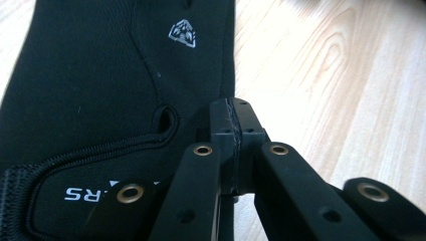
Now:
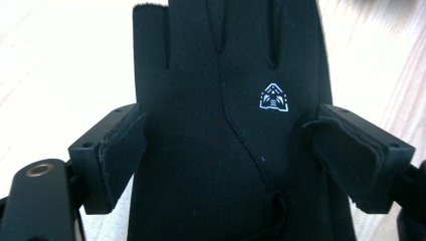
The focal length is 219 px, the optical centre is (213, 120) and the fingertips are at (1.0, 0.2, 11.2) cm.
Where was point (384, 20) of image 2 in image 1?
[294, 7]
